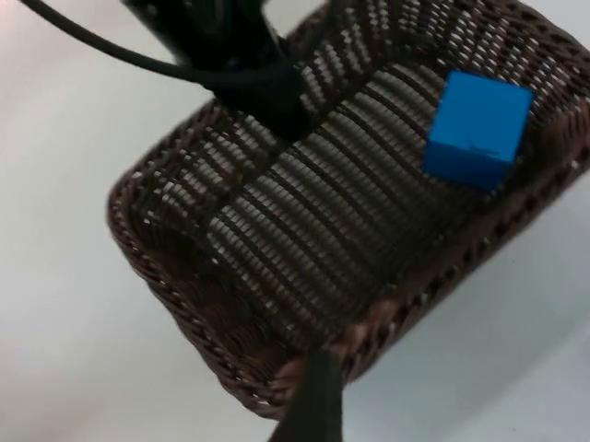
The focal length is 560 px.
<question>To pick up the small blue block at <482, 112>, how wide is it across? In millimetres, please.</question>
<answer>Around 58 millimetres, I'd say.</answer>
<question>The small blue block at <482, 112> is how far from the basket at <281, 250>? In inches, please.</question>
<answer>Roughly 7.1 inches in a straight line.</answer>
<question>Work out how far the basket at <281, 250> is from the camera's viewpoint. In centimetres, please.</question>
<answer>44.6 centimetres from the camera.</answer>
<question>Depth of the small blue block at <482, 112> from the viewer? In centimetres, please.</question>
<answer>About 39.3 centimetres from the camera.</answer>
